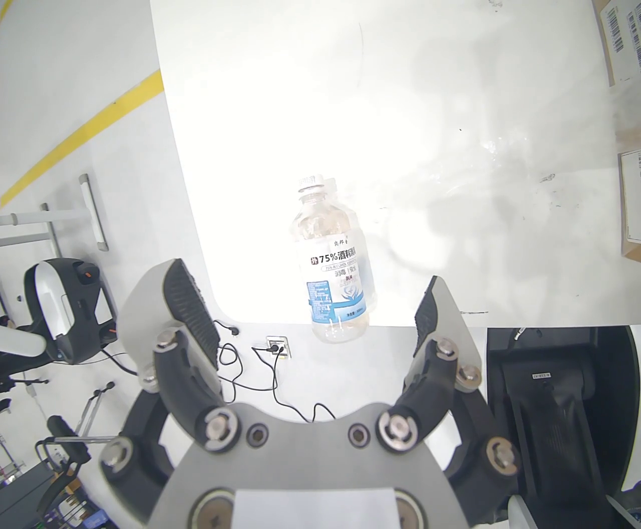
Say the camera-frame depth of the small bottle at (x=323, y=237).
0.245 m
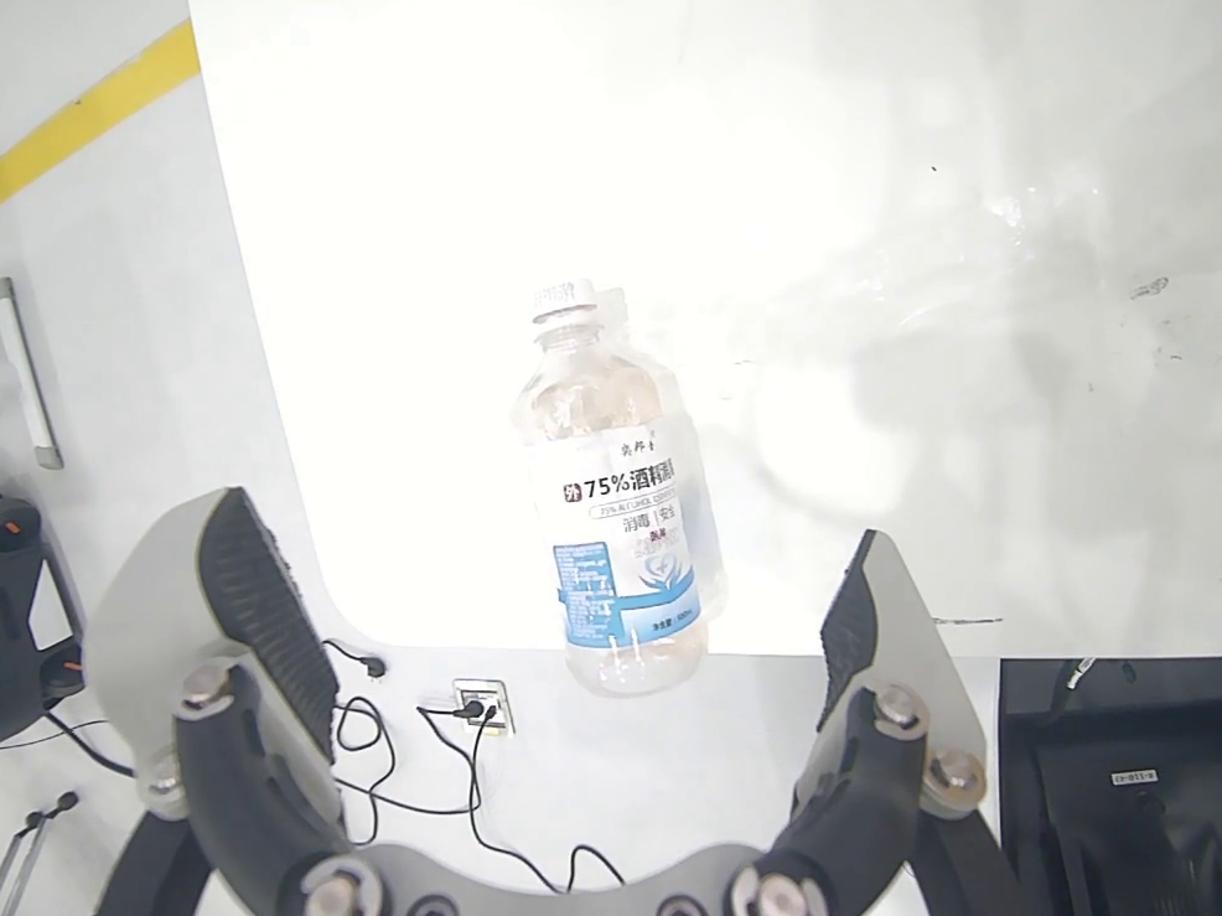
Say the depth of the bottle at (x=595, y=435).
0.239 m
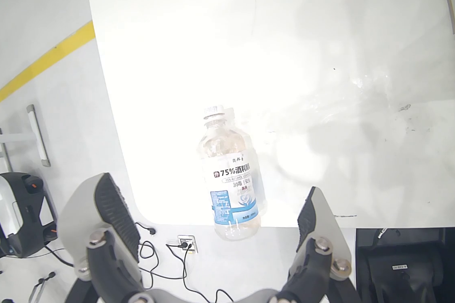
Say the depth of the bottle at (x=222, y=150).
0.243 m
